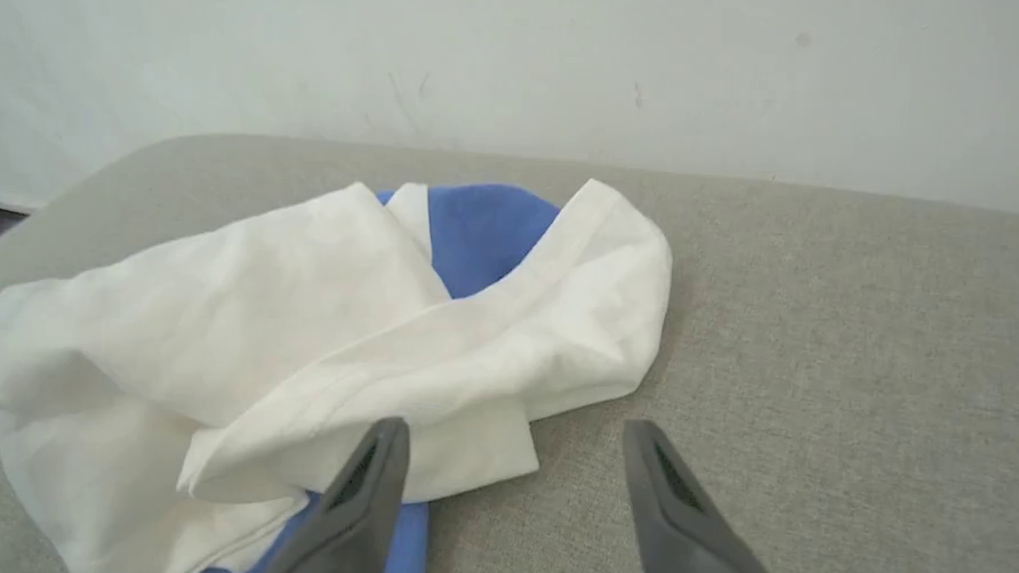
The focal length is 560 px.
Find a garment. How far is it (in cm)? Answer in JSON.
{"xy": [198, 368], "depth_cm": 17.1}
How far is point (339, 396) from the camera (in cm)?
16.7
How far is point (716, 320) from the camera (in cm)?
26.1
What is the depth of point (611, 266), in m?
0.25
